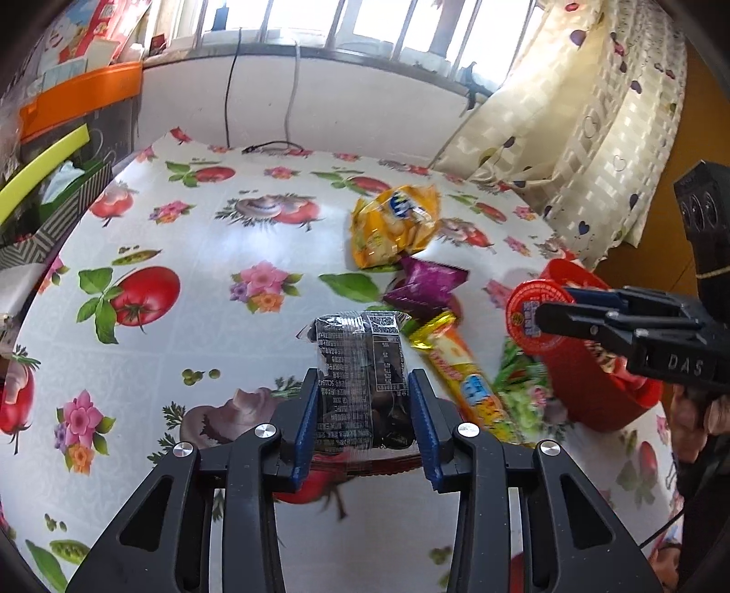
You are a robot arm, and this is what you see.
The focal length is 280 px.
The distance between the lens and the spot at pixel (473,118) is 0.490 meters.
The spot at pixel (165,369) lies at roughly 0.143 meters from the camera.
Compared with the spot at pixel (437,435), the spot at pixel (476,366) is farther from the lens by 0.099 meters.
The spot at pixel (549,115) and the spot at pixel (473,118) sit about 0.241 meters from each other.
